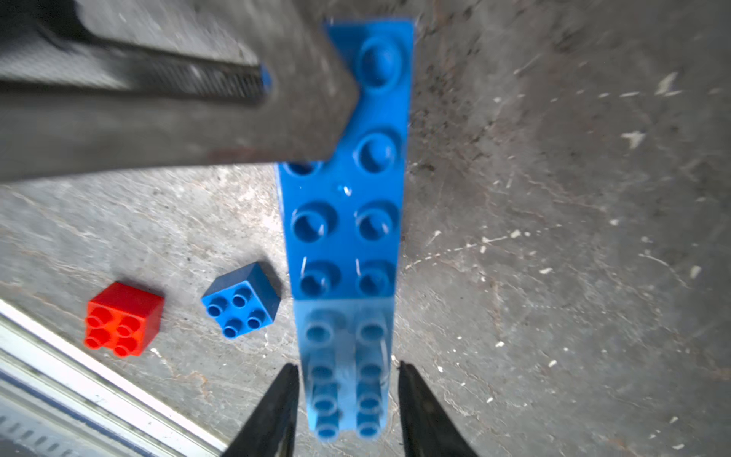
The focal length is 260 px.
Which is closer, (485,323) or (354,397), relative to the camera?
(354,397)

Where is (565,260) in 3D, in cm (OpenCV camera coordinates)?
(14.0, 1.9, 16.7)

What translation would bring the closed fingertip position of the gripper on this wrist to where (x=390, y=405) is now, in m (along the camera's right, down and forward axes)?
(0.032, 0.090, 0.123)

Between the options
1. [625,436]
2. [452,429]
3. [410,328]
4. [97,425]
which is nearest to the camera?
[452,429]

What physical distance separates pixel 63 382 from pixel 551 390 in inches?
15.58

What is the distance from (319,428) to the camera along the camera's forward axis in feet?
0.306

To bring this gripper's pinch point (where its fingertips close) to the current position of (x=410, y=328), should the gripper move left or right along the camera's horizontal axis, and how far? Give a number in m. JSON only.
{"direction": "right", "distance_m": 0.042}

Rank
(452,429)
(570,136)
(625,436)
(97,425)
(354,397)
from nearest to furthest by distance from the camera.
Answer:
(452,429) → (354,397) → (570,136) → (97,425) → (625,436)

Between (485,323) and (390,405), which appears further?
(390,405)

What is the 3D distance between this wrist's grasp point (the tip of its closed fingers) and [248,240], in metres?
0.097

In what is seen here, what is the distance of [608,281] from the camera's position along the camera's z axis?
17.5 centimetres

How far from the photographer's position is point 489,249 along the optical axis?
162mm

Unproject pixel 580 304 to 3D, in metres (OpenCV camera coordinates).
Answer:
(0.163, 0.050, 0.182)

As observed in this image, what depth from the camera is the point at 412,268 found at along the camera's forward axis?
0.166m

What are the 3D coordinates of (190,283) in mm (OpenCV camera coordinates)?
(-105, 33, 165)

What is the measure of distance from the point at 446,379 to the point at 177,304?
208 millimetres

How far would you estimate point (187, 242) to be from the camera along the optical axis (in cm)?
15.4

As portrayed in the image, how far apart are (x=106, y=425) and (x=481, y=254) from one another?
0.329 m

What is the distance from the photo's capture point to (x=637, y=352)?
20.3 centimetres

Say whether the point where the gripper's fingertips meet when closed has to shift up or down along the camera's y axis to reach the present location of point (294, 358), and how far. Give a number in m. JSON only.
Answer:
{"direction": "down", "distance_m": 0.040}

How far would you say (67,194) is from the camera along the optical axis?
5.57 inches

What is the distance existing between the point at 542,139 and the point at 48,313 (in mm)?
325

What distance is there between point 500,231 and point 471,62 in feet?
0.296

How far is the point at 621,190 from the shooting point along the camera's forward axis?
0.149 metres

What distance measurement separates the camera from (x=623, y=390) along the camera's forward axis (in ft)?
0.725

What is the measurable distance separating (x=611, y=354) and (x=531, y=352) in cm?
6.7

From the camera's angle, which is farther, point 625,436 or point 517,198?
point 625,436
